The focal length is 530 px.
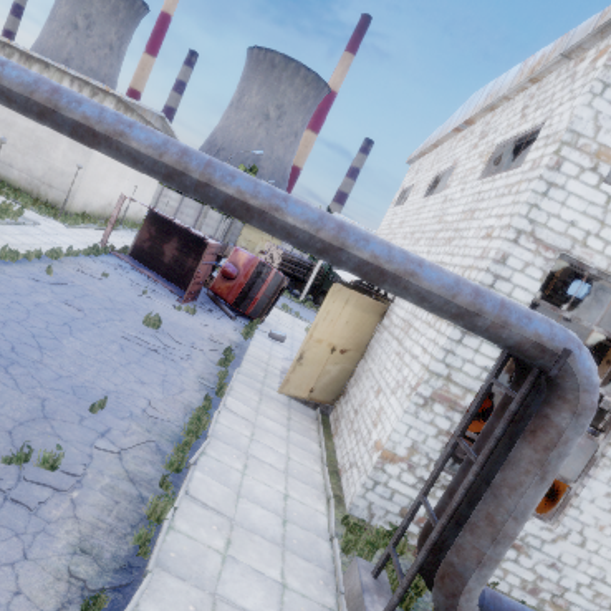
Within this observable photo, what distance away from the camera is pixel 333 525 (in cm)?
1071

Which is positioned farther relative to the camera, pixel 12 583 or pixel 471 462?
pixel 471 462

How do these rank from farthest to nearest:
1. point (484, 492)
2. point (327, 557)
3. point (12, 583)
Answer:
point (327, 557) > point (484, 492) > point (12, 583)

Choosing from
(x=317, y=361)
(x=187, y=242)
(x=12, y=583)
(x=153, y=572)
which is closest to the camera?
(x=12, y=583)

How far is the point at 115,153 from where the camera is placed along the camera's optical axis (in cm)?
666

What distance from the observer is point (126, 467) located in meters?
9.03

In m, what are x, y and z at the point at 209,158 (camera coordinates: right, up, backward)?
(-1.27, 1.89, -6.76)

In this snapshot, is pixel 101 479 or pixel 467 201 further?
pixel 467 201

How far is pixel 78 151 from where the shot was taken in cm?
3124

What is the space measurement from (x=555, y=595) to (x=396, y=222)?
52.7 ft

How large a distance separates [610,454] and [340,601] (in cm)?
680

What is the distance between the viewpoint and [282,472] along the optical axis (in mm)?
12193

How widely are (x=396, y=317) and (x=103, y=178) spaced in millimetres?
26229

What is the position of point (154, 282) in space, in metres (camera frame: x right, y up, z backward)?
(-7.48, 1.12, -25.27)

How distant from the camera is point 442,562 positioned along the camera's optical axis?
7.71m

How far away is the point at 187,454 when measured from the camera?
1067 centimetres

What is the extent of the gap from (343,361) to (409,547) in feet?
22.5

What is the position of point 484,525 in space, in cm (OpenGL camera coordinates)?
(232, -294, -738)

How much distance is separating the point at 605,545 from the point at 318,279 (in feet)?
135

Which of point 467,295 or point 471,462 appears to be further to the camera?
point 471,462

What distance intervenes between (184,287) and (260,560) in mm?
19440

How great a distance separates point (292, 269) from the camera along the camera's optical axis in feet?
164

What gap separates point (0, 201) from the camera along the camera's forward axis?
86.2 ft
